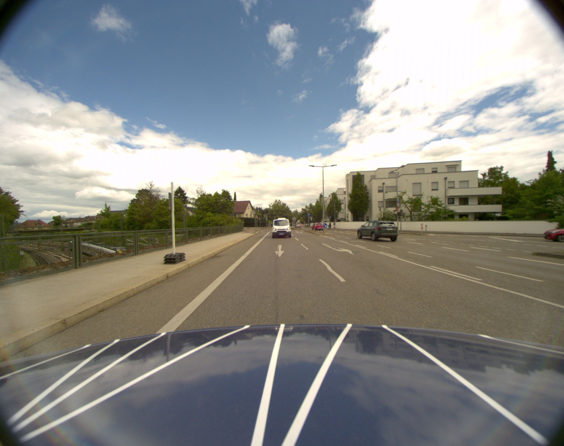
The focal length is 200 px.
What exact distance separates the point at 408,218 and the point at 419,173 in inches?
327

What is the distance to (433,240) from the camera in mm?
17111

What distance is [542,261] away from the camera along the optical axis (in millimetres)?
8414

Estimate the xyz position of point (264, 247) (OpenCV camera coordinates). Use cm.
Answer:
(-127, 154, 1353)

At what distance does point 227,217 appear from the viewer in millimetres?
39143

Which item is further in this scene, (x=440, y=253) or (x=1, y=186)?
(x=1, y=186)

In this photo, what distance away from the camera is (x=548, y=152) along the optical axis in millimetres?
38273

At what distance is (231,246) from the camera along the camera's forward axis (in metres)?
13.8

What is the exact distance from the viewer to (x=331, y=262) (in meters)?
8.14

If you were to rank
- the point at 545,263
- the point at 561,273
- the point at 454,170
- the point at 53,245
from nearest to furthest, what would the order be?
the point at 53,245 → the point at 561,273 → the point at 545,263 → the point at 454,170

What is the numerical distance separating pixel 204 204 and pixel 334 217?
113ft

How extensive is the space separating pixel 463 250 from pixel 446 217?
27301 millimetres

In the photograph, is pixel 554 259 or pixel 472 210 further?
pixel 472 210

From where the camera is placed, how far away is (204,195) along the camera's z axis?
151 feet

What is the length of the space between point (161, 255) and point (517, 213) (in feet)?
127

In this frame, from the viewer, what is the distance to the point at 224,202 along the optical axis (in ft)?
137

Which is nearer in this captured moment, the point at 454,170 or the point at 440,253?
the point at 440,253

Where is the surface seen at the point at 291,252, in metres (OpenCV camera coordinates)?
(0.46, 1.53, 11.15)

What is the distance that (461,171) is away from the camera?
116 ft

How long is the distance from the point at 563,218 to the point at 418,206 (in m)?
13.5

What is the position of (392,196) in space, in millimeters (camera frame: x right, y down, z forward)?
(20135, -5214, 36331)

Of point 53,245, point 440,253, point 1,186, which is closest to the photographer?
point 53,245

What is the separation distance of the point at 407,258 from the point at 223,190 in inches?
1590
